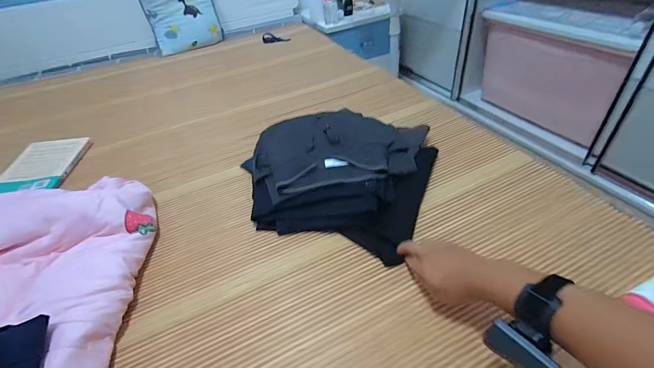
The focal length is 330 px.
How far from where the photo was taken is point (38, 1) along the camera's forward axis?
5.039 ft

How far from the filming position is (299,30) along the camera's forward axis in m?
1.478

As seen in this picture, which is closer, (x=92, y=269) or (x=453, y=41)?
(x=92, y=269)

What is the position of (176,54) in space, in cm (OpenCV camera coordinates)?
(-69.3, -59.5, 151.3)

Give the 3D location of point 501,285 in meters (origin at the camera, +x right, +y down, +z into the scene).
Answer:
(0.201, 0.117, 0.378)

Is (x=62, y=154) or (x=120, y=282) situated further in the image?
(x=62, y=154)

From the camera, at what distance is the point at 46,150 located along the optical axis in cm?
93.4

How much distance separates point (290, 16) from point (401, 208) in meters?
1.525

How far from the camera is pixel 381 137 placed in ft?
2.274

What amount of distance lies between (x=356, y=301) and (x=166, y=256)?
0.366 meters

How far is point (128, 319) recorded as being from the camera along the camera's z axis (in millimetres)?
518

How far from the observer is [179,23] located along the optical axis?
1489mm

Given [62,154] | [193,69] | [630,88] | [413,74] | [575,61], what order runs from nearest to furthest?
[62,154] → [630,88] → [575,61] → [193,69] → [413,74]

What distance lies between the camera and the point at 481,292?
40.0cm

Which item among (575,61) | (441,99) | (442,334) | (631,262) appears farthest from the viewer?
(441,99)

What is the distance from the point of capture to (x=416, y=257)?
0.495m

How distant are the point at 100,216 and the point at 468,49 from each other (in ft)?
5.594

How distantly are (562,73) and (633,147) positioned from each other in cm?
42.6

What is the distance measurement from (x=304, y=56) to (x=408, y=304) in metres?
1.287

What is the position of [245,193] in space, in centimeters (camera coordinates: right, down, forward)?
(-18.9, 2.2, 76.0)

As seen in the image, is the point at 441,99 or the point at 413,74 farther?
the point at 413,74

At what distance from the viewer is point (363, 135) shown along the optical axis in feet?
2.290

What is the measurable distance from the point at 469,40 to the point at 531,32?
281 millimetres
